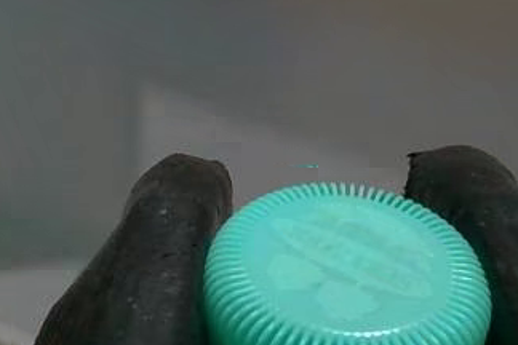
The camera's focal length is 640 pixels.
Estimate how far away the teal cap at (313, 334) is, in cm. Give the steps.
Physical size ≈ 2.7 cm
Edges: (210, 334), (486, 334)
Size in pixels = 486 - 210 = 276 px
Distance = focal length · physical size / size in pixels = 640 · 2.7 / 276 = 6.3 cm
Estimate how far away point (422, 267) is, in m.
0.067
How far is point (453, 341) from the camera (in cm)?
6.1
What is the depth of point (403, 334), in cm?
6.0
